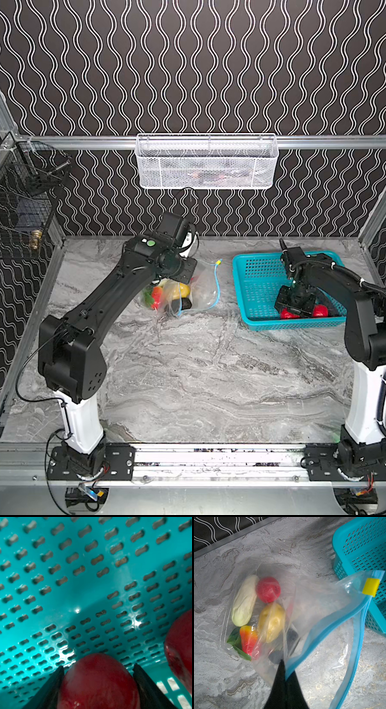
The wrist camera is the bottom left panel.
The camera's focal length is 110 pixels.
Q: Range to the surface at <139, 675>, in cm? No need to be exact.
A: 8
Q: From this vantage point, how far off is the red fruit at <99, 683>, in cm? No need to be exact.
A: 7
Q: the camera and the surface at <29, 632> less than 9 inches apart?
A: yes
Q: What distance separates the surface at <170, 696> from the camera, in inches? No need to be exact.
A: 4
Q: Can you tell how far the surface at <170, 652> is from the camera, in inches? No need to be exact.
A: 3
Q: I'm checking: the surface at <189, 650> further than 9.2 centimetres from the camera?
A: no
